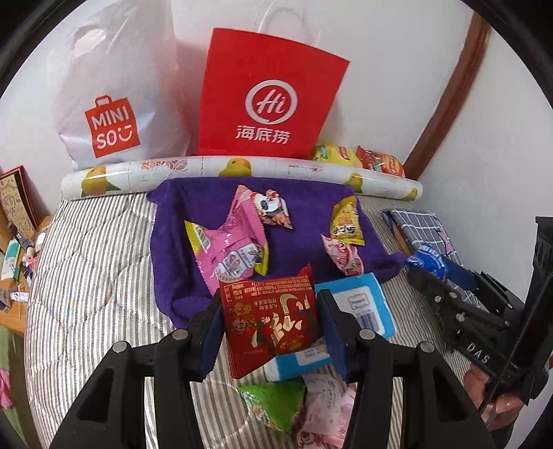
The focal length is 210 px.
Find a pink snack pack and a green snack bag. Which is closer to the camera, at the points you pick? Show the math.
Pink snack pack: pixel (235, 250), depth ≈ 22.5 cm
Green snack bag: pixel (275, 402), depth ≈ 14.9 cm
Depths: 14.9 < 22.5
Answer: green snack bag
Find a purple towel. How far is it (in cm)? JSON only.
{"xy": [202, 201], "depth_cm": 31.7}
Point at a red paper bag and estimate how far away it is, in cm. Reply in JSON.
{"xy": [269, 92], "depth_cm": 27.6}
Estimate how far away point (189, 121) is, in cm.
32.6
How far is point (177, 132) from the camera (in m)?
0.302
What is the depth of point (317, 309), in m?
0.104
